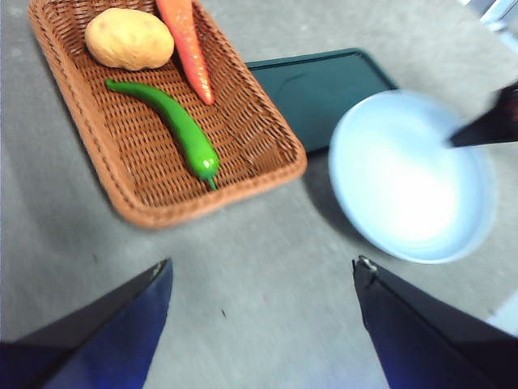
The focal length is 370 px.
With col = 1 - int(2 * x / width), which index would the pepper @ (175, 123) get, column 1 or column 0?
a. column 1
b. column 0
a
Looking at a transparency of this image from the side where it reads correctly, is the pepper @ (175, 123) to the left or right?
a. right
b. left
b
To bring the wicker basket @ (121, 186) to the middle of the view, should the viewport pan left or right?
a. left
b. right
a
